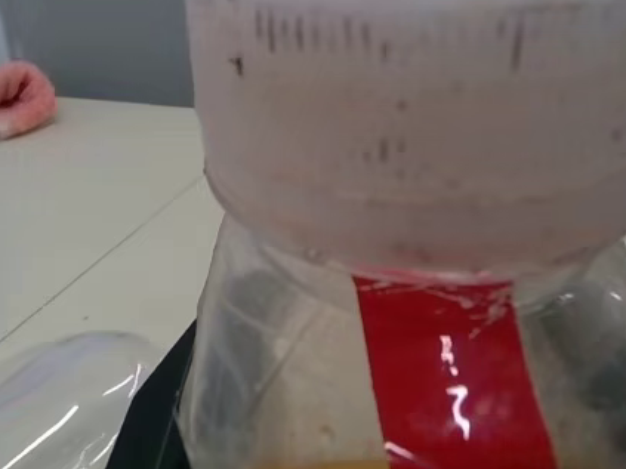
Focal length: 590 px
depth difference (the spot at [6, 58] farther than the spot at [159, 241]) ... 433 millimeters.
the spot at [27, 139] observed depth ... 602 millimeters.
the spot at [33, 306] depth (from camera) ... 325 millimeters.
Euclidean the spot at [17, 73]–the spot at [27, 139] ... 90 millimeters.
